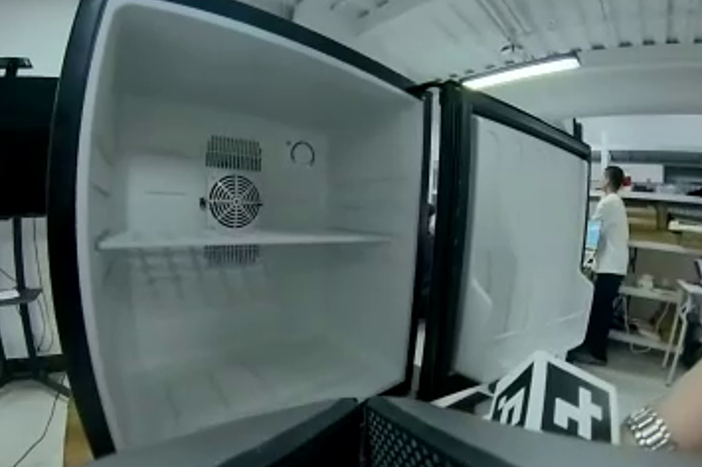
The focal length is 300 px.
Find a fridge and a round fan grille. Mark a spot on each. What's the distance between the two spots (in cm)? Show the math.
Fridge: at (246, 256), depth ≈ 47.0 cm
Round fan grille: at (232, 198), depth ≈ 43.0 cm
Offset in the image plane ≈ 8.8 cm
Depth offset = 47.0 - 43.0 = 4.0 cm
Straight-line distance = √(offset in the image plane² + depth offset²) = √(8.8² + 4.0²) = 9.7 cm
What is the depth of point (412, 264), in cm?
41.5
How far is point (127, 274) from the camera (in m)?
0.352
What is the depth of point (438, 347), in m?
0.406
